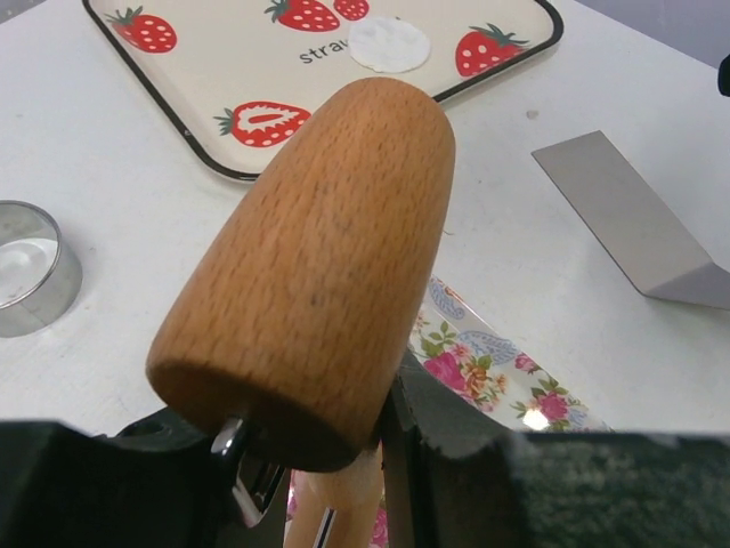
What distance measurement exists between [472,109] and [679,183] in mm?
172

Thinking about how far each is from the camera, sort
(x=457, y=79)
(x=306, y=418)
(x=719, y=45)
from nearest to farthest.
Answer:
(x=306, y=418), (x=457, y=79), (x=719, y=45)

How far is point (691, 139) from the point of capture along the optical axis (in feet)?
1.367

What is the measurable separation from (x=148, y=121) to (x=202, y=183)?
7.1 cm

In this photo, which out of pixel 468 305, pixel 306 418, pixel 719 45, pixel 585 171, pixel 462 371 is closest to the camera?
pixel 306 418

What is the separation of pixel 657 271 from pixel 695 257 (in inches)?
1.39

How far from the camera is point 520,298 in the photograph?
0.322 meters

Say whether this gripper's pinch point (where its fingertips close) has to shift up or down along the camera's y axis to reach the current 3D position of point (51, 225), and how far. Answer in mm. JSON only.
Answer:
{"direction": "up", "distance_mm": 46}

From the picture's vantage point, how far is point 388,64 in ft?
1.353

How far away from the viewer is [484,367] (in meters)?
0.292

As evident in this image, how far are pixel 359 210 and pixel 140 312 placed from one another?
0.256 m

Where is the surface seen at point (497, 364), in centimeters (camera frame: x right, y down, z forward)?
(7.9, 5.4, 29.4)

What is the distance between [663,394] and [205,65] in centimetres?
39.8

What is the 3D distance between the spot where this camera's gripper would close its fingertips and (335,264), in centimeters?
8.7

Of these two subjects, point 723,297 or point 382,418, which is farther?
point 723,297

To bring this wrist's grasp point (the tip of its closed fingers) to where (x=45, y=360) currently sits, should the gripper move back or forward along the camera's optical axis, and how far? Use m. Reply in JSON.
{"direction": "forward", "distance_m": 0.117}

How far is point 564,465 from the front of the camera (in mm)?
31

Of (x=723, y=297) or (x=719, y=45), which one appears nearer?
(x=723, y=297)

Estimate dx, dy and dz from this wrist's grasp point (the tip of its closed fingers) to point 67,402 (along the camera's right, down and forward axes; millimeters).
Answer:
(-151, 50, 108)

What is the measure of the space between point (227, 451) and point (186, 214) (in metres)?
0.284

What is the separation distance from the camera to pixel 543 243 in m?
0.346

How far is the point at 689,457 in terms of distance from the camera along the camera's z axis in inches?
1.25

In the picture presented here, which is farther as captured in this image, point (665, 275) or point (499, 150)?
point (499, 150)

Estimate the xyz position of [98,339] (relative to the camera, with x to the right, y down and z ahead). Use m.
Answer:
(-0.151, 0.037, 0.276)

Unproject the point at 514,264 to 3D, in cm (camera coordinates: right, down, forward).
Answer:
(10.1, -0.6, 33.4)

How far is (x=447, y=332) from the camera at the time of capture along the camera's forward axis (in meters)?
0.300

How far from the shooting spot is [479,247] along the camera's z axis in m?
0.338
